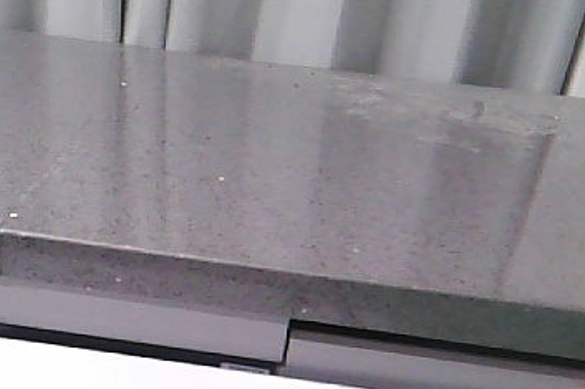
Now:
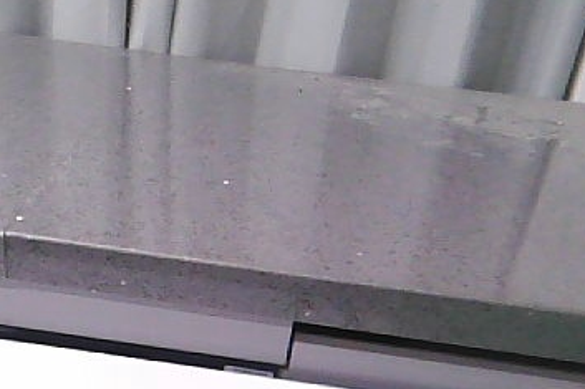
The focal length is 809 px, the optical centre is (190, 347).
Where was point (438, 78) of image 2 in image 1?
[435, 73]
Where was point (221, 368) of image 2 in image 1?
[217, 365]
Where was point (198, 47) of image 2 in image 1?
[193, 42]
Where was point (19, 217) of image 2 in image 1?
[13, 214]
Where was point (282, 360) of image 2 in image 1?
[278, 357]
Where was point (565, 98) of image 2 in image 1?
[563, 93]
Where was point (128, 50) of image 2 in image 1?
[123, 45]
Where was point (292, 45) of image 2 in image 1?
[288, 40]
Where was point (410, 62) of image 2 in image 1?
[406, 57]
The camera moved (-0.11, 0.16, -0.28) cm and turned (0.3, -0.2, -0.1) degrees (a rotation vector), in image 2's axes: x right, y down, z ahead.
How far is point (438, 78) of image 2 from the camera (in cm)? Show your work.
Same point in image 1: (435, 73)
Lens distortion: small
Corrected for the turn = (435, 73) rotated by (-0.3, 0.2, 0.1) degrees = (438, 78)
Disparity in x = 438 - 438 = 0 px, too small to triangulate
Estimated depth ~ 103.0 cm
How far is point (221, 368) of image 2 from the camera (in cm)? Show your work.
Same point in image 1: (217, 365)
Lens distortion: small
Corrected for the turn = (217, 365) rotated by (-0.3, 0.2, 0.1) degrees = (220, 369)
Disparity in x = 220 - 221 = -1 px, too small to triangulate
Estimated depth ~ 63.4 cm
